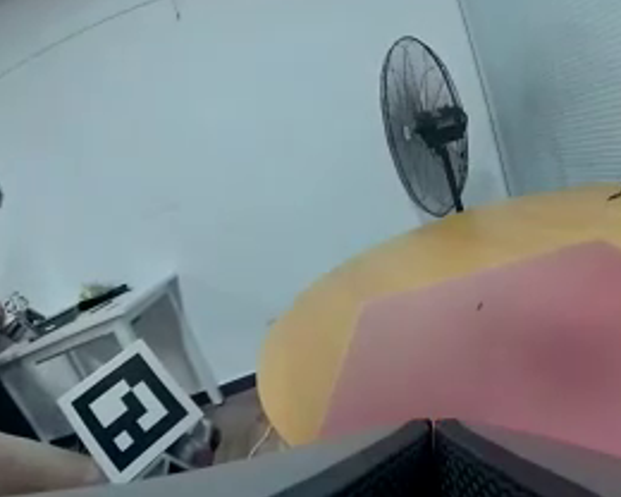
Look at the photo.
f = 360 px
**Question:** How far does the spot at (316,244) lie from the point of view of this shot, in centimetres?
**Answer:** Approx. 178.9 centimetres.

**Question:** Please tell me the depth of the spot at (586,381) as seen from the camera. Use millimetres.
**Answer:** Approx. 211 millimetres.

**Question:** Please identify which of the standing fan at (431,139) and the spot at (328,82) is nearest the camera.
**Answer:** The standing fan at (431,139).

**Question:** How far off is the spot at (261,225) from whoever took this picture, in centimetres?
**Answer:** Approx. 178.0 centimetres.

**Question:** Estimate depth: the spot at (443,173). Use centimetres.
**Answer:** Approx. 144.2 centimetres.

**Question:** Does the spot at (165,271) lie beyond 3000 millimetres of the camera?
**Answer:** No.

